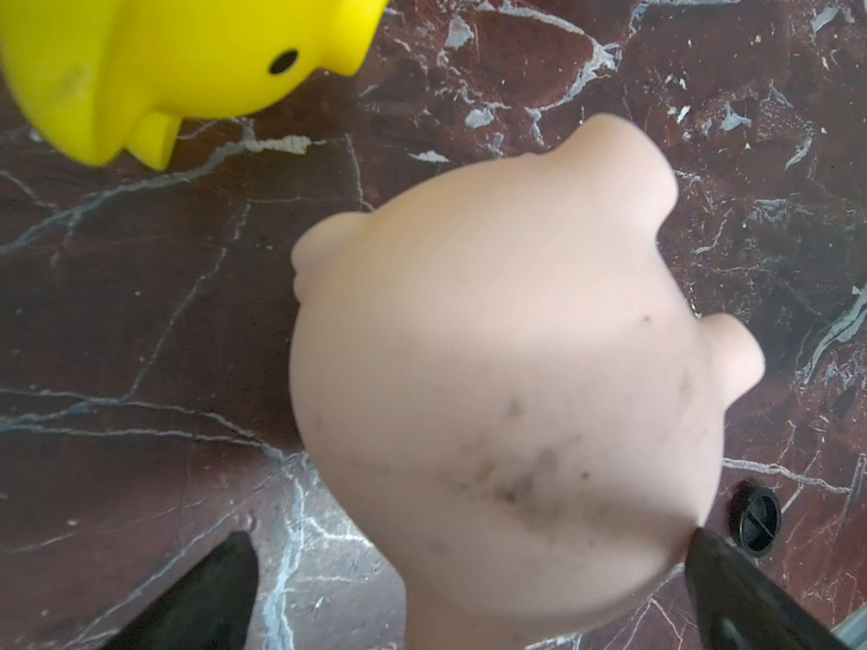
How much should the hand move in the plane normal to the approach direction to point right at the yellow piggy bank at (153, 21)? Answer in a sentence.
Aligning the claw with the yellow piggy bank at (153, 21) in gripper coordinates takes 5.4 centimeters to the left and 9.5 centimeters up.
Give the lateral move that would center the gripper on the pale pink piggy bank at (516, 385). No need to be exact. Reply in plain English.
Roughly 1 centimeter right for the pale pink piggy bank at (516, 385).
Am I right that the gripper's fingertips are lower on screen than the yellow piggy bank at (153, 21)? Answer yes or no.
Yes.
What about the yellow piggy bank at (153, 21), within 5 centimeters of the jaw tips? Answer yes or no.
no
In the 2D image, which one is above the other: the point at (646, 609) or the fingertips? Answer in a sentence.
The fingertips appear above the point at (646, 609) in the 2D image.
